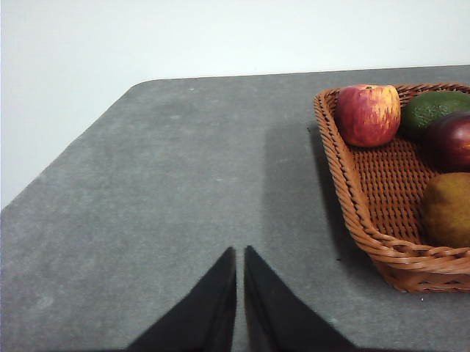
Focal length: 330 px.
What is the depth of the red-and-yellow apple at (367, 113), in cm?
35.7
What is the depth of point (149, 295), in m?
0.253
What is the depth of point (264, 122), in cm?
50.3
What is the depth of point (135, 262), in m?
0.282
